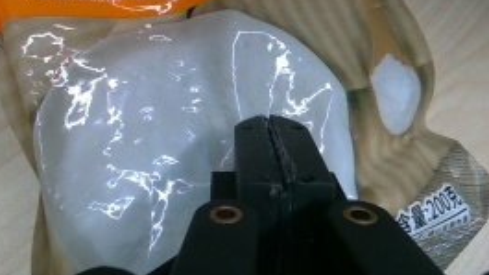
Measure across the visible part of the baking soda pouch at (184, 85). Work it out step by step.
True size ≈ 13.6 cm
Edges: (3, 105), (431, 60)
Apparent size = √((431 − 3)² + (105 − 60)²) = 430 px
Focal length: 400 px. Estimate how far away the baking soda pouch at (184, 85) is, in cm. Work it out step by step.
Distance from the camera = focal length × true size ÷ apparent size = 400 × 13.6 ÷ 430 = 12.7 cm
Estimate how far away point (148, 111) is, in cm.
11.2
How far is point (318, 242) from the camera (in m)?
0.08
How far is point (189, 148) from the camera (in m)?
0.11
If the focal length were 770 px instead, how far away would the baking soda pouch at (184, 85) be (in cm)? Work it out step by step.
Distance from the camera = focal length × true size ÷ apparent size = 770 × 13.6 ÷ 430 = 24.4 cm
